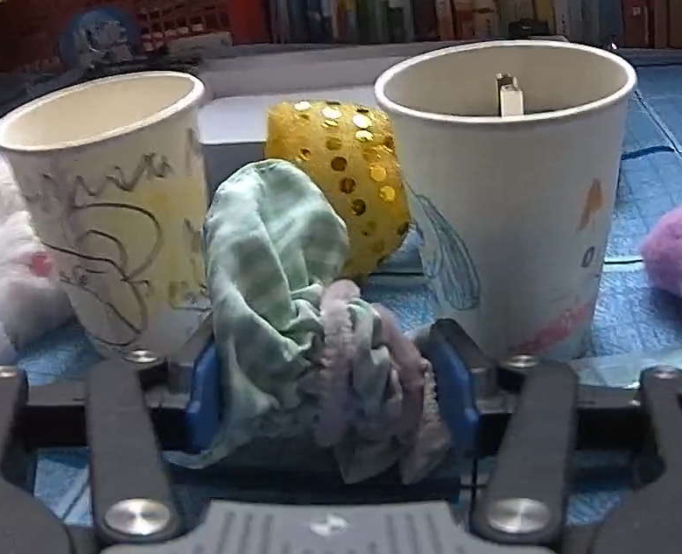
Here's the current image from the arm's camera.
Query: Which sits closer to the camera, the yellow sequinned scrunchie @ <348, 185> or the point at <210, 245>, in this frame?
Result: Pretty sure it's the point at <210, 245>.
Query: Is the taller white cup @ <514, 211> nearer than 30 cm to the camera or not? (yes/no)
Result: yes
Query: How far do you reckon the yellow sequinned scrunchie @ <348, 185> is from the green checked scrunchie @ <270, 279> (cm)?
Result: The distance is about 10.4 cm.
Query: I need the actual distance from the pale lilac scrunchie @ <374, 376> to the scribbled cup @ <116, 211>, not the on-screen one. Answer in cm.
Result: 9.6 cm
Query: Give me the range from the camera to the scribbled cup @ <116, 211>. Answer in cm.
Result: I'd estimate 19.1 cm.
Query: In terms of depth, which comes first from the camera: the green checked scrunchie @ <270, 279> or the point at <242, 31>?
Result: The green checked scrunchie @ <270, 279> is closer to the camera.
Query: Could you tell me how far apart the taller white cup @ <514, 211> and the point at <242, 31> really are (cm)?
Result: That's roughly 48.9 cm.
